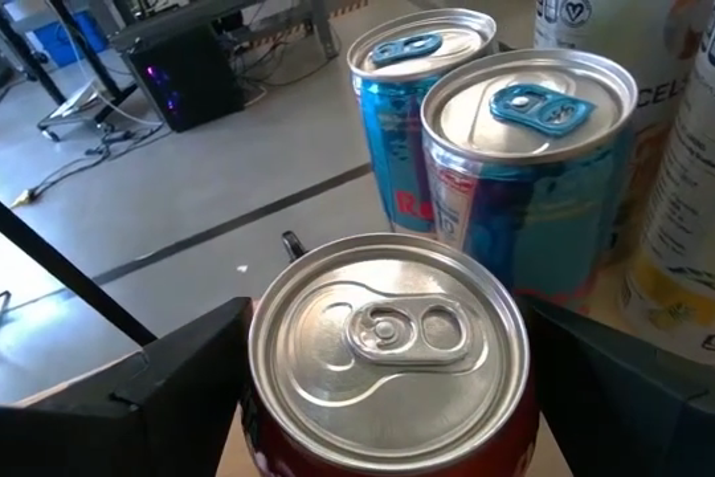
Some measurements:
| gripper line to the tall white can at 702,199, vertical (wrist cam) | Up: 1 in. |
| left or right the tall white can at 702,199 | Right. |
